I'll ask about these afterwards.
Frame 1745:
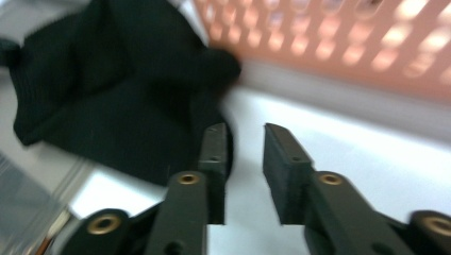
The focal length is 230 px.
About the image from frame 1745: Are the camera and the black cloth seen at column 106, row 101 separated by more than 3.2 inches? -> yes
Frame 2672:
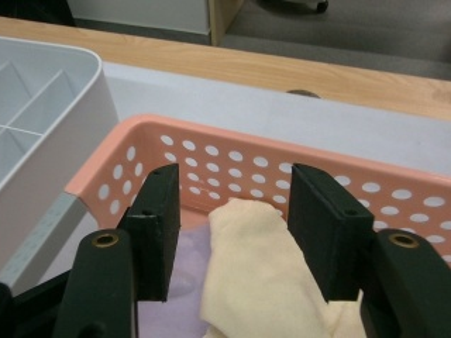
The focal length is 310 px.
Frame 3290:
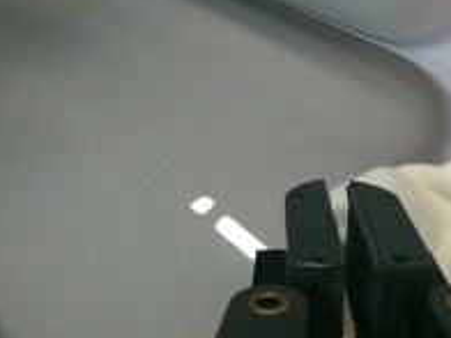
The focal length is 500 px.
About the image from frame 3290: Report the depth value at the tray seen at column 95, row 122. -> 8.9 inches
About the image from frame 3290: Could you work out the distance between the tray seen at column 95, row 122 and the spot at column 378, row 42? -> 5.0 inches
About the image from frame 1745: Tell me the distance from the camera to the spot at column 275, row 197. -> 3.3 inches
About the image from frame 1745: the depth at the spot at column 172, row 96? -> 6.2 inches
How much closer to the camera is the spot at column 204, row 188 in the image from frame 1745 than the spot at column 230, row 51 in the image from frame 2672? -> 13.5 inches
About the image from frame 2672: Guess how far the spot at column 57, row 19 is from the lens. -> 50.7 inches
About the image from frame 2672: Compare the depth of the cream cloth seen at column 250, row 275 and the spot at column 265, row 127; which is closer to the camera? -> the cream cloth seen at column 250, row 275
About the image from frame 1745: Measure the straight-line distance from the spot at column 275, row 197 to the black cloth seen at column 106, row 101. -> 5.6 inches
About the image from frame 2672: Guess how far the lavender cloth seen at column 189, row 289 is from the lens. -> 7.4 inches
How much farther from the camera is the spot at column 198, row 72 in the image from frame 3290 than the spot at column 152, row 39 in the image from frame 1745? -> 3.0 inches
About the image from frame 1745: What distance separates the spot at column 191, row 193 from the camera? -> 2.6 inches
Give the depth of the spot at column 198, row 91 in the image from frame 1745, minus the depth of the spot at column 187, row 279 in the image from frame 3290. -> -0.9 inches
